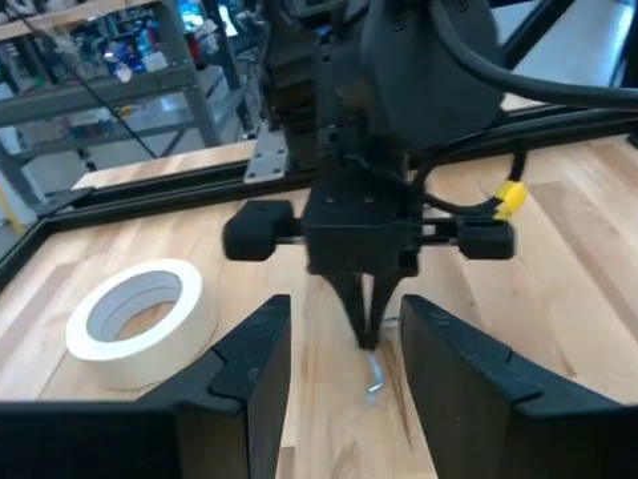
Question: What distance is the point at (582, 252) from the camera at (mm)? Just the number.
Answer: 344

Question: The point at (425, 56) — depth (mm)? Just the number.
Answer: 170

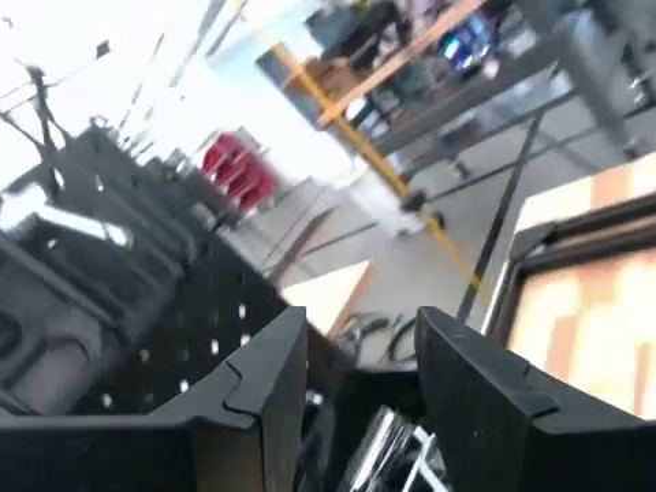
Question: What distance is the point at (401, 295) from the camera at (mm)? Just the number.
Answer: 2632

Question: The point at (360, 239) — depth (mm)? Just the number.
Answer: 3827

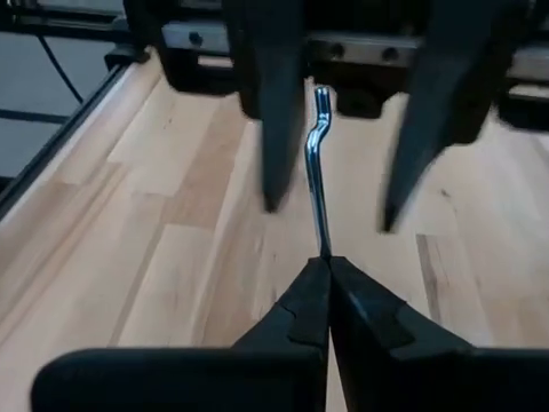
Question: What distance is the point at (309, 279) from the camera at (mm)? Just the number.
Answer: 87

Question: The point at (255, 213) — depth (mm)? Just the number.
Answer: 341

